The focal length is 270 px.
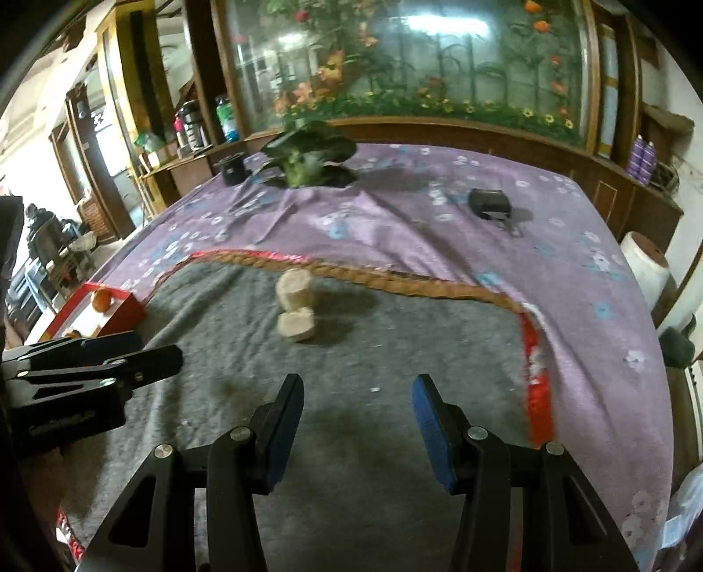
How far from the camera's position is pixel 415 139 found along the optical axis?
102.3 cm

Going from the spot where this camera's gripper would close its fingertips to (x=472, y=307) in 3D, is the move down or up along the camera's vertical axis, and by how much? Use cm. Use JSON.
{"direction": "up", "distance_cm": 4.1}

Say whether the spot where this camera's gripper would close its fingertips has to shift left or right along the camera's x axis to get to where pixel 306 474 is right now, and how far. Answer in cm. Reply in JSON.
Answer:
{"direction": "left", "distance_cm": 2.8}

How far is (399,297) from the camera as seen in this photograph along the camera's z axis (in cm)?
21.2

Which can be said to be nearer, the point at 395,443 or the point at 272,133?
the point at 395,443

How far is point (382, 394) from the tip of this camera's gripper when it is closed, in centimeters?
4.0

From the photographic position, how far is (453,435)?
0.247 ft

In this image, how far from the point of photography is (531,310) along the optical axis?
18.7 cm

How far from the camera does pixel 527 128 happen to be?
818 mm

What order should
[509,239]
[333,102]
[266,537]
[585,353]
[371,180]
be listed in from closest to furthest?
1. [266,537]
2. [585,353]
3. [509,239]
4. [371,180]
5. [333,102]

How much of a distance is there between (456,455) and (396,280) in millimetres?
167

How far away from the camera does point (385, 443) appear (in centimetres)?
14.1

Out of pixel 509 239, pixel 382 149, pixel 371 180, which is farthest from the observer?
pixel 382 149

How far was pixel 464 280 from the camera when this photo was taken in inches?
8.52

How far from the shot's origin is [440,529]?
102mm

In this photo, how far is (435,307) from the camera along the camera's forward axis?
0.200 meters

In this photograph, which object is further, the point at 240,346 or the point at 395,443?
the point at 240,346

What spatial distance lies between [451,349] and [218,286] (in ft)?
0.725

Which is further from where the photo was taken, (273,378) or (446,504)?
(273,378)

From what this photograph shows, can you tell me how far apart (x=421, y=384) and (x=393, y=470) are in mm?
60

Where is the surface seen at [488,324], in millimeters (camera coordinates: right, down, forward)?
(96, 8, 177)

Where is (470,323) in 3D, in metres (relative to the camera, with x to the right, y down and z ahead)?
(0.084, 0.008, 0.184)

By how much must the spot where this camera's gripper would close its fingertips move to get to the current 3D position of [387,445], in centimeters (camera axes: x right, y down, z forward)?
(1.8, 3.8, 1.1)

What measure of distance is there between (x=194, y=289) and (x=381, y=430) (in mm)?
238

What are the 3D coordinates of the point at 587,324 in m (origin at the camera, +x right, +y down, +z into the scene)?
(0.204, 0.010, 0.172)

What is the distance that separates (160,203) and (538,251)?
248.2cm

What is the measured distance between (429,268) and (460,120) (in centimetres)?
113.4
